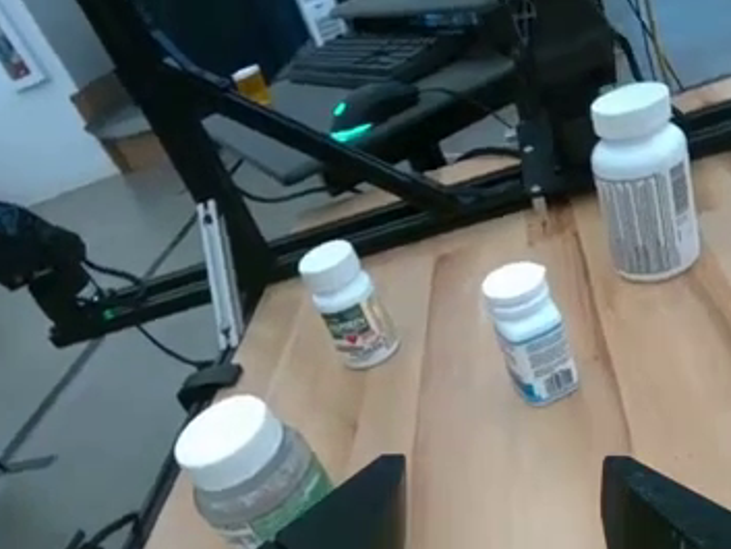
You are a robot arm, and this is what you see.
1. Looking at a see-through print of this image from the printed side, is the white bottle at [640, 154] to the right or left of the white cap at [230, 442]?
Right.
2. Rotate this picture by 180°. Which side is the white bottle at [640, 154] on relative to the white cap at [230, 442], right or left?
Left.
